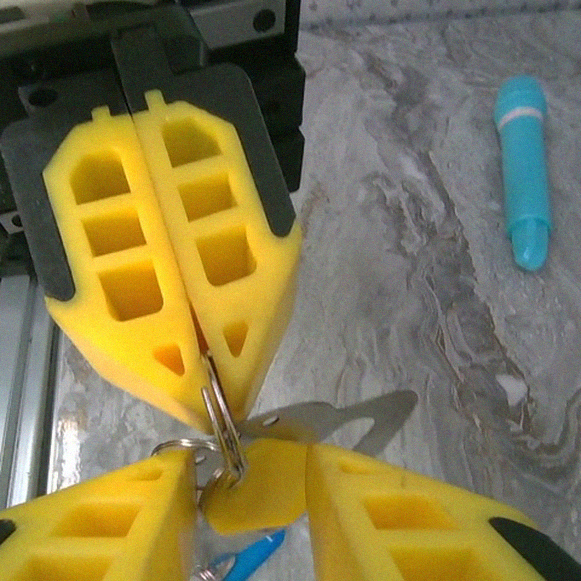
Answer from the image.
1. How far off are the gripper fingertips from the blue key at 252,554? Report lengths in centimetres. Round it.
roughly 18 cm
